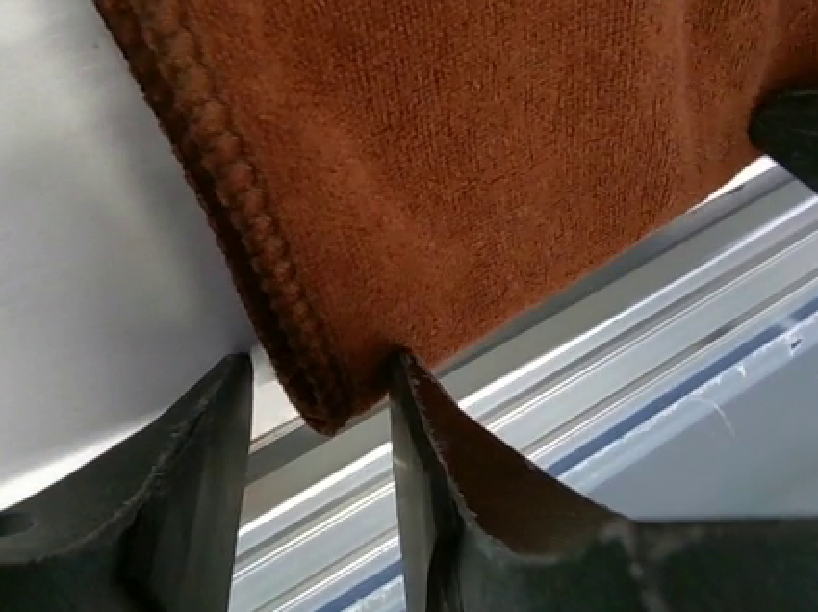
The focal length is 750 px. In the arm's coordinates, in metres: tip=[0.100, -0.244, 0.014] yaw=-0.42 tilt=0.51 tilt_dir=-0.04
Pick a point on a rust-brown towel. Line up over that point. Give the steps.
Rust-brown towel: pixel (451, 24)
Where the gripper would land: (321, 361)
Error right in the image: about 0.025 m
Error up in the image: about 0.064 m
Image right, in the arm's axes = (cos(yaw), sin(yaw)) = (cos(-0.42), sin(-0.42)) = (0.913, -0.408)
Image up, in the arm's axes = (-sin(yaw), cos(yaw)) = (0.408, 0.913)
Move = error right * image right + error up * image up = 0.025 * (0.913, -0.408) + 0.064 * (0.408, 0.913) = (0.049, 0.048) m
Target = tip + move = (0.100, -0.244) + (0.049, 0.048) = (0.149, -0.196) m
Length of the move = sqrt(0.049^2 + 0.048^2) = 0.069 m
Already lined up (within 0.02 m)? 0.069 >= 0.02, so no
